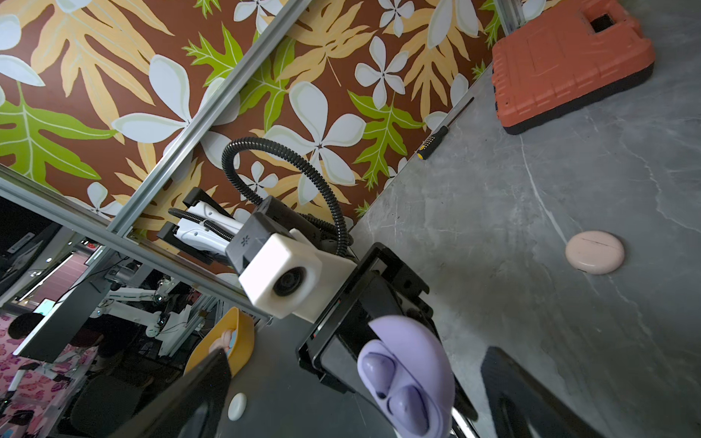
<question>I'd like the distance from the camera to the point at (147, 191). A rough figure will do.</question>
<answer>51 cm.</answer>
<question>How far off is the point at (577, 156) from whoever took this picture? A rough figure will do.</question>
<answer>37 cm.</answer>
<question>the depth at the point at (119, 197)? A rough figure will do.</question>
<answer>52 cm.</answer>
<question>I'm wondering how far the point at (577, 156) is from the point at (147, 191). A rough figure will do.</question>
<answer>76 cm.</answer>
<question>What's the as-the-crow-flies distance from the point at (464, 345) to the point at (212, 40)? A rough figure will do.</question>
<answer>65 cm.</answer>
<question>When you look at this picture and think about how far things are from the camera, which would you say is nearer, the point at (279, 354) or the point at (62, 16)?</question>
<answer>The point at (62, 16).</answer>
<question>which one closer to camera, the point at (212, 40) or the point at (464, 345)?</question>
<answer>The point at (464, 345).</answer>
